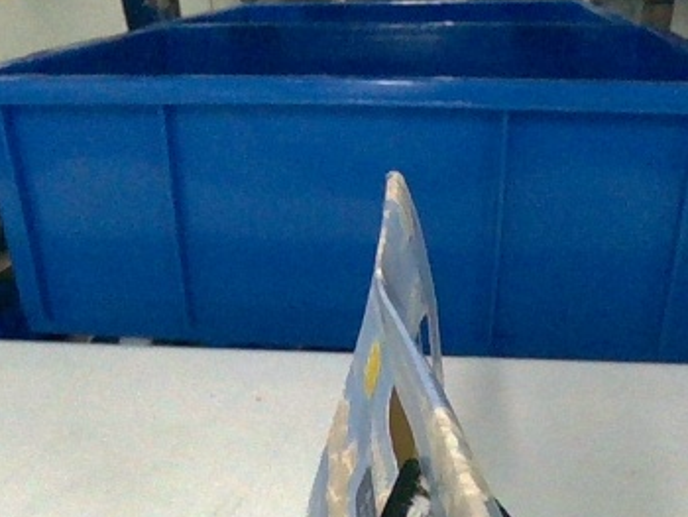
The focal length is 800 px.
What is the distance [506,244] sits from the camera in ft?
1.477

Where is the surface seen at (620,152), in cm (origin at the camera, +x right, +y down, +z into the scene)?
(14.5, -5.6, 41.9)

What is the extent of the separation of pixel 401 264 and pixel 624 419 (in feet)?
0.861

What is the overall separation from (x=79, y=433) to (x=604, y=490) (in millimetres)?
247

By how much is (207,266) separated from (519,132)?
201 millimetres

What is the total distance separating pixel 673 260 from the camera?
438mm

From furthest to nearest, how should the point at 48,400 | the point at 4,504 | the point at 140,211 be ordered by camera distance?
the point at 140,211, the point at 48,400, the point at 4,504

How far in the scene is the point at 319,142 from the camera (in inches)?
17.47

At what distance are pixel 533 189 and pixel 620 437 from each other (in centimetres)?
14.5

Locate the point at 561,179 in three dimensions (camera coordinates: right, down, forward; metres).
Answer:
(0.117, -0.042, 0.430)

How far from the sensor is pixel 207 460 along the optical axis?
1.192 ft

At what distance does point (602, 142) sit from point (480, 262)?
9.4 centimetres

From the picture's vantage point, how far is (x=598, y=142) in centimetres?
41.8

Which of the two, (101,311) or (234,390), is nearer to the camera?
(234,390)

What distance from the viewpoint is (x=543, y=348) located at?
1.548 feet

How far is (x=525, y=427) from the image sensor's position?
365 millimetres

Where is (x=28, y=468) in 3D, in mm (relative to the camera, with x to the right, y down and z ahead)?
(-148, 99, 367)

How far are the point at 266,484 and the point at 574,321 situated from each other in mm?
215

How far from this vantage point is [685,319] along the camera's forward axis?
0.452 meters

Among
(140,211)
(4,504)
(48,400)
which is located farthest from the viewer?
(140,211)

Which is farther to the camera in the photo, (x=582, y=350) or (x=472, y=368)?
(x=582, y=350)

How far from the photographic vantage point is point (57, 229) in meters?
0.499
